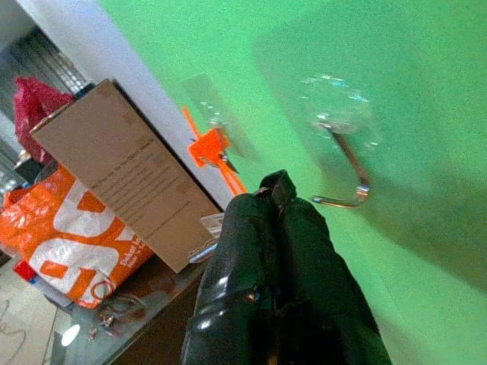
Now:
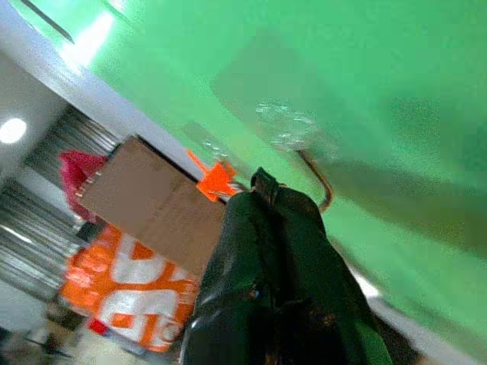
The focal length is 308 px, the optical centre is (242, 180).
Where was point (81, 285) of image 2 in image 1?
[13, 224]
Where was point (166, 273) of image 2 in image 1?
[113, 231]
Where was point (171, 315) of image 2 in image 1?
[108, 273]
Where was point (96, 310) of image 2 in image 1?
[26, 253]
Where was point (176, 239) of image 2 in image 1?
[131, 198]
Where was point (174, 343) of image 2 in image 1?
[103, 301]
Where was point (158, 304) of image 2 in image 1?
[97, 261]
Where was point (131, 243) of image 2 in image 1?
[82, 192]
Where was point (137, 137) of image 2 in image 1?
[114, 83]
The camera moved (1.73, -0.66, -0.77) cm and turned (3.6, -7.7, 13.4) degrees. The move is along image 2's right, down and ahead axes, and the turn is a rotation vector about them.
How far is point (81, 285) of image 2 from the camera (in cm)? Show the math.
In image 1: (13, 224)
Lens distortion: small
Corrected for the turn = (13, 224) rotated by (-3.6, 7.7, -13.4) degrees = (86, 283)
Disparity in x = 86 − 81 = 5 px, too small to triangulate
Depth ≈ 74.5 cm
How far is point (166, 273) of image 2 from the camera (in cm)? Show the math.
In image 1: (113, 231)
Lens distortion: small
Corrected for the turn = (113, 231) rotated by (-3.6, 7.7, -13.4) degrees = (174, 272)
Disparity in x = 174 − 166 = 8 px, too small to triangulate
Depth ≈ 75.4 cm
